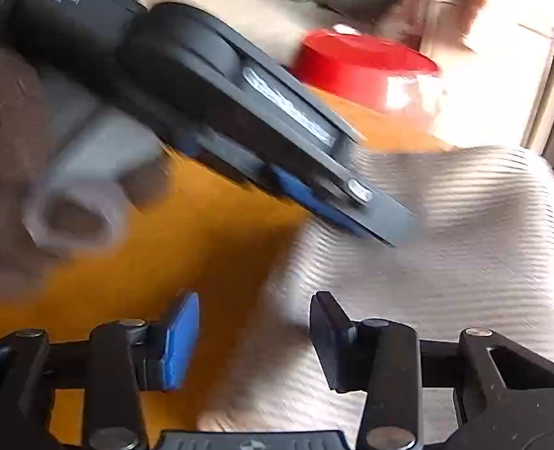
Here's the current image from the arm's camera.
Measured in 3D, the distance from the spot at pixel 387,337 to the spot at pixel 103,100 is 13 centimeters.
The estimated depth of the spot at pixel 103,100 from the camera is 16 centimeters.
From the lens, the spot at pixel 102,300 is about 25 centimeters away.
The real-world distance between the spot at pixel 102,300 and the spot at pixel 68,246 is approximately 10 centimeters.
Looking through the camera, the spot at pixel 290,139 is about 15 centimeters away.
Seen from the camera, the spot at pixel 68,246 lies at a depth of 16 centimeters.
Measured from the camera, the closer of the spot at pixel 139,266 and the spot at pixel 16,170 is the spot at pixel 16,170.
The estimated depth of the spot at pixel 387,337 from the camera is 9 centimeters.
